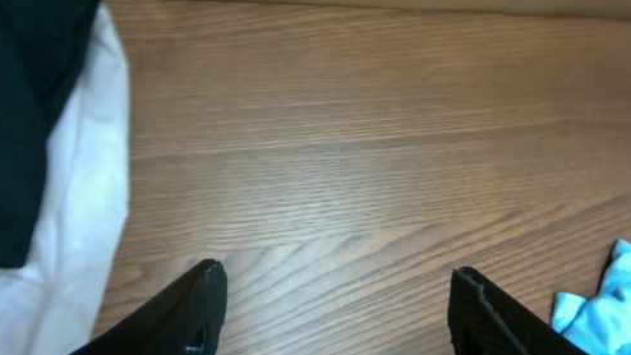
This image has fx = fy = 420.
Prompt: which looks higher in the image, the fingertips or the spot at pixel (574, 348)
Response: In the image, the fingertips appear higher than the spot at pixel (574, 348).

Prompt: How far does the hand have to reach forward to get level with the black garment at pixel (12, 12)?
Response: That'd be 166 millimetres.

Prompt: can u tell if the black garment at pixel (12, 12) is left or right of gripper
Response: My answer: left.

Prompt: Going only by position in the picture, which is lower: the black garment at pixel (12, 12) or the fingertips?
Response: The fingertips are lower in the picture.

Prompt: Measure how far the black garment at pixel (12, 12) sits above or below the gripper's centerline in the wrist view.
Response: A correction of 33 millimetres up.

